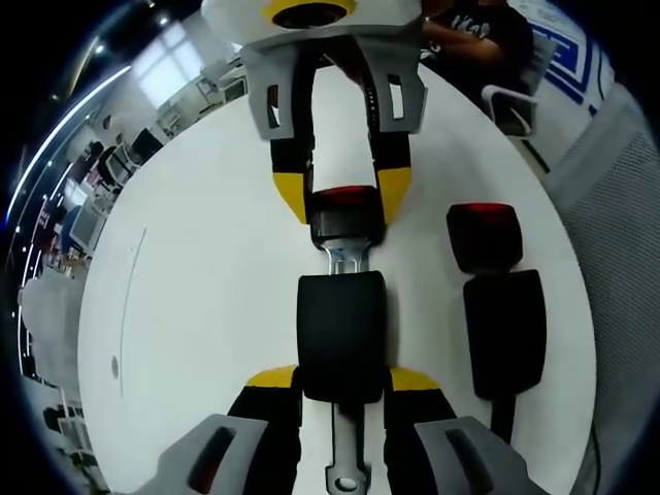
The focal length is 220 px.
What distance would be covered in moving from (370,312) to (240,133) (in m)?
0.35

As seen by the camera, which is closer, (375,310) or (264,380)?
(264,380)

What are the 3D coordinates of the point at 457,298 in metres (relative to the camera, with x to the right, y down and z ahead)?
(0.078, 0.024, 0.128)

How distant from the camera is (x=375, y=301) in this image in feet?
0.37

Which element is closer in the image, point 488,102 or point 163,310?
point 163,310

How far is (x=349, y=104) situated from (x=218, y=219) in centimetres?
23.6

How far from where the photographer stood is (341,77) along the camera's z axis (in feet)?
1.06

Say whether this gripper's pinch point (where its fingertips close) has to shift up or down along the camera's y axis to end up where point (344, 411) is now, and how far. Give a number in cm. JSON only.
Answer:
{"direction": "down", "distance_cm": 3.2}

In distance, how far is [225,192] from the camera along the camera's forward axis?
0.22 m

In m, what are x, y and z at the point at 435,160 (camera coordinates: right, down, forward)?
(0.092, -0.098, 0.178)

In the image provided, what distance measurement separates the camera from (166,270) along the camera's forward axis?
19.9cm

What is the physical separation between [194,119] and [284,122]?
421.1cm

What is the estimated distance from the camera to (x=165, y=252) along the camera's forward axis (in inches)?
8.37

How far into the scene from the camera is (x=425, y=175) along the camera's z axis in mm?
173

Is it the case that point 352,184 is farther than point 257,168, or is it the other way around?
point 257,168

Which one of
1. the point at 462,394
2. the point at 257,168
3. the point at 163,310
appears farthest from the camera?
the point at 257,168

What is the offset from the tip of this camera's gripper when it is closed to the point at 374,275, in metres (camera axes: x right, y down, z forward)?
(0.016, -0.051, 0.004)

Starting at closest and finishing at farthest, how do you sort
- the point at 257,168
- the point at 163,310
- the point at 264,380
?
the point at 264,380, the point at 163,310, the point at 257,168

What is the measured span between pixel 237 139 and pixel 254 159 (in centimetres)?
9.3

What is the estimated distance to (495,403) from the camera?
9.3 cm

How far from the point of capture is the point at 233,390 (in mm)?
132

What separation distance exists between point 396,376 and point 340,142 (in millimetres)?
223

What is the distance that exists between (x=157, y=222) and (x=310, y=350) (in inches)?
12.73

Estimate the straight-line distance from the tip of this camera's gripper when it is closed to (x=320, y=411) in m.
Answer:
0.04

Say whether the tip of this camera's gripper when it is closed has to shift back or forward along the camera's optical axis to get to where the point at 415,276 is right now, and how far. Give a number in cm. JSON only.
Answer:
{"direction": "forward", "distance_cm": 2.5}

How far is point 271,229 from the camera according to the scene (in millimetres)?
183

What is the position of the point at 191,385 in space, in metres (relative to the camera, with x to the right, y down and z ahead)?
(-0.133, 0.110, 0.139)
